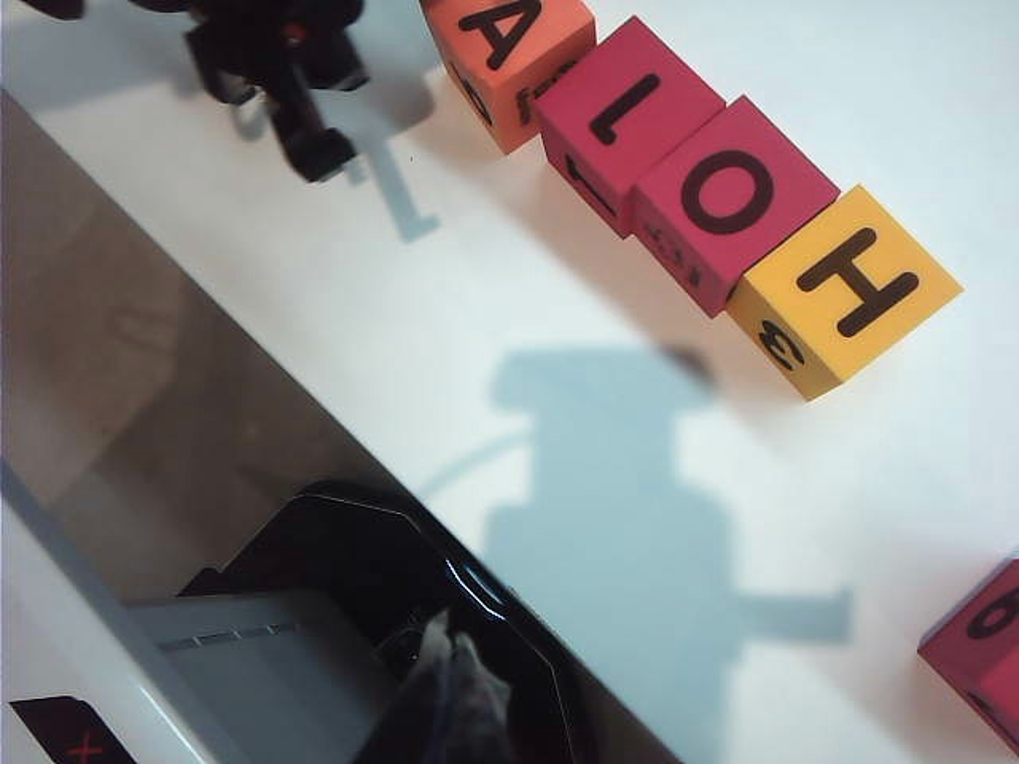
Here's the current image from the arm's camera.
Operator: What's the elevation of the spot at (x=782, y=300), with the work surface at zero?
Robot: About 5.1 cm.
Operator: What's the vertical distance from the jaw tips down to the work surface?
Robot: About 20.3 cm.
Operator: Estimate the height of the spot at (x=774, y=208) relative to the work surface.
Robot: About 5.3 cm.
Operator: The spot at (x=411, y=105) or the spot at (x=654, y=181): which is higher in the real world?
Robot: The spot at (x=654, y=181).
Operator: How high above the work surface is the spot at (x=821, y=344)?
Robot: About 5.1 cm.
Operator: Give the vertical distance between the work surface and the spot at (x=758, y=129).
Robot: About 5.3 cm.
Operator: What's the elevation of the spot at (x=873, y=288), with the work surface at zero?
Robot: About 5.2 cm.
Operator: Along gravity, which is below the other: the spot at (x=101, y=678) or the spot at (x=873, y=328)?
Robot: The spot at (x=101, y=678).
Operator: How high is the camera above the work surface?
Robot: About 30.1 cm.
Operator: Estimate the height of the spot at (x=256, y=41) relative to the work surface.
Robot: About 12.4 cm.
